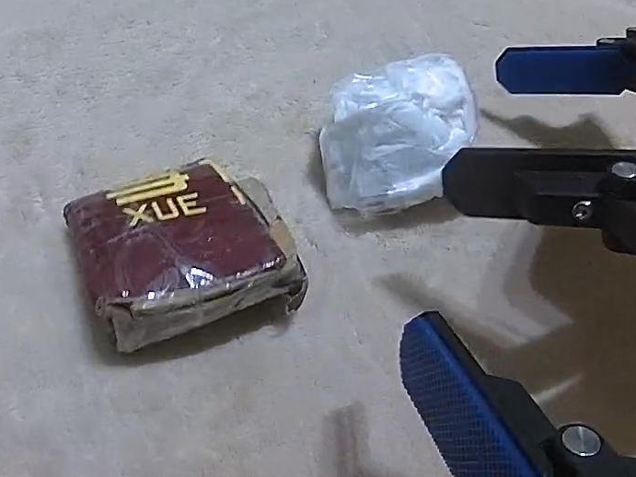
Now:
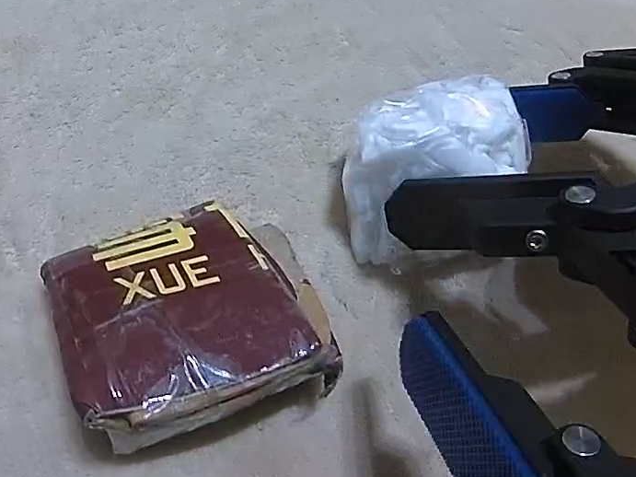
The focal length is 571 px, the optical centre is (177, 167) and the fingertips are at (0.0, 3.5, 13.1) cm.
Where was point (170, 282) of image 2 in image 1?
[167, 211]
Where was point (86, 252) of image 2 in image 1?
[100, 194]
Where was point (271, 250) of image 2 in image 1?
[250, 193]
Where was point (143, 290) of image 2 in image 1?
[145, 217]
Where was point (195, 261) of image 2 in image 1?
[187, 197]
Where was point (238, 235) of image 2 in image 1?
[223, 180]
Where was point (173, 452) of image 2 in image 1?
[167, 357]
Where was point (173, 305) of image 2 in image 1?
[169, 226]
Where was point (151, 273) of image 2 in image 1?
[152, 205]
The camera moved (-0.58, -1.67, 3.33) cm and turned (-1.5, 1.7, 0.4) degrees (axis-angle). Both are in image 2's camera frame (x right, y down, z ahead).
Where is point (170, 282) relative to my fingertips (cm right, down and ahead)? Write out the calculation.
In image 1: (167, 211)
Lens distortion: small
With the camera's turn undone = (167, 211) rotated by (1.5, -1.7, -0.4) degrees = (150, 196)
Shift in y = 196 − 282 = -86 px
Pixels from centre = 196 − 167 = 29 px
Depth = (focal length × move down − pixels from centre × move ahead) / shift = (571 × (-1.67) − 29 × 3.33) / (-86) = (-953.57 − 96.57) / (-86) = -1050.14 / (-86) = 12.2 cm
Right of the camera = (x − centre x) × depth / focal length = (170 − 177) × 12.2 / 571 = -0.1 cm
Down from the camera = (y − centre y) × depth / focal length = (282 − 167) × 12.2 / 571 = 2.5 cm
Offset = (right, down, depth) − fingertips = (-0.1, 2.5, 12.2) − (0.0, 3.5, 13.1) = (-0.1, -1.0, -0.9) cm
Between the fingers? maybe
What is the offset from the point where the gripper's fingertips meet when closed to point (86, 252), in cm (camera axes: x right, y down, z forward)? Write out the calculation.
In image 1: (100, 194)
Lens distortion: small
With the camera's turn undone = (100, 194) rotated by (1.5, -1.7, -0.4) degrees = (83, 180)
Shift in y = 180 − 252 = -72 px
Pixels from centre = 180 − 167 = 13 px
Depth = (focal length × move down − pixels from centre × move ahead) / shift = (571 × (-1.67) − 13 × 3.33) / (-72) = (-953.57 − 43.29) / (-72) = -996.86 / (-72) = 13.8 cm
Right of the camera = (x − centre x) × depth / focal length = (86 − 177) × 13.8 / 571 = -2.2 cm
Down from the camera = (y − centre y) × depth / focal length = (252 − 167) × 13.8 / 571 = 2.1 cm
Offset = (right, down, depth) − fingertips = (-2.2, 2.1, 13.8) − (0.0, 3.5, 13.1) = (-2.2, -1.4, 0.7) cm
Between the fingers? maybe
